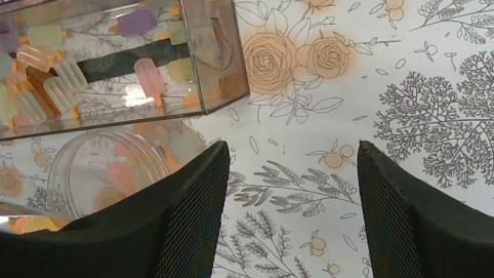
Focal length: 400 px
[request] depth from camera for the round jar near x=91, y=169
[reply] 313 millimeters.
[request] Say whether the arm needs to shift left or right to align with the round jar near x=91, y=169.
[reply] Left.
